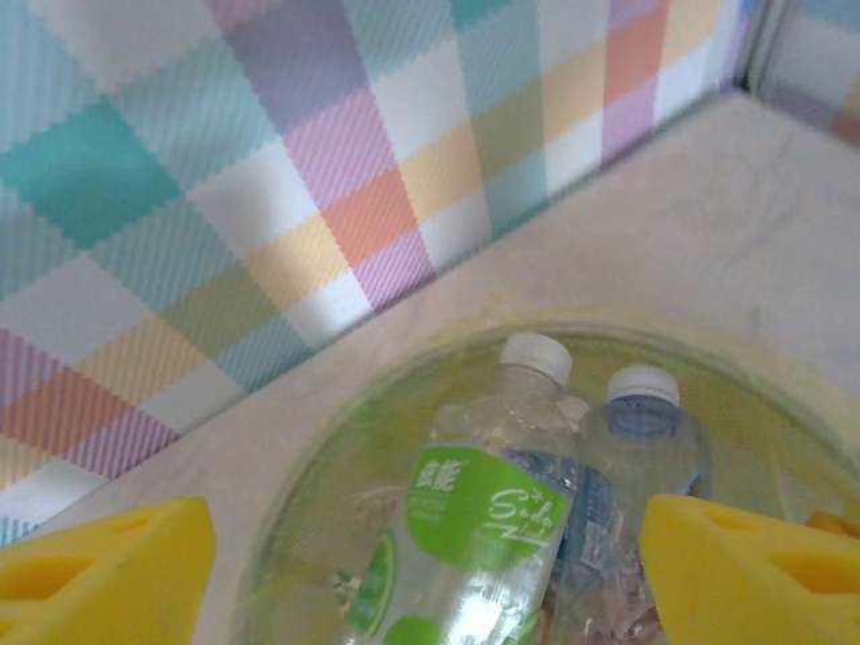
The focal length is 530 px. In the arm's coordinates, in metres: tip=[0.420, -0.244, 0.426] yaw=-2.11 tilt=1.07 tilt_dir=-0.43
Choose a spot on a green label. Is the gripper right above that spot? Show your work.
Green label: pixel (487, 518)
Where the gripper would land: (487, 599)
Gap right in the image ≈ 0.003 m
Gap up in the image ≈ 0.025 m
Image right, in the arm's axes = (cos(yaw), sin(yaw)) = (cos(-2.11), sin(-2.11)) = (-0.513, -0.858)
Image up, in the arm's axes = (-sin(yaw), cos(yaw)) = (0.858, -0.513)
Move = gap right · image right + gap up · image up = 0.003 · (-0.513, -0.858) + 0.025 · (0.858, -0.513) = (0.020, -0.015) m
Target = tip + move = (0.420, -0.244) + (0.020, -0.015) = (0.440, -0.259) m
Length of the move = √(0.020² + (-0.015)²) = 0.025 m
Lined up (within 0.02 m)? 0.025 ≥ 0.02, so no
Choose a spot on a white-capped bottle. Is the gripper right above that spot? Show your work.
White-capped bottle: pixel (647, 423)
Where the gripper would land: (487, 599)
Gap right in the image ≈ 0.073 m
Gap up in the image ≈ 0.074 m
Image right, in the arm's axes = (cos(yaw), sin(yaw)) = (cos(-2.11), sin(-2.11)) = (-0.513, -0.858)
Image up, in the arm's axes = (-sin(yaw), cos(yaw)) = (0.858, -0.513)
Move = gap right · image right + gap up · image up = 0.073 · (-0.513, -0.858) + 0.074 · (0.858, -0.513) = (0.026, -0.101) m
Target = tip + move = (0.420, -0.244) + (0.026, -0.101) = (0.446, -0.345) m
Length of the move = √(0.026² + (-0.101)²) = 0.104 m
Lined up (within 0.02 m)? 0.104 ≥ 0.02, so no
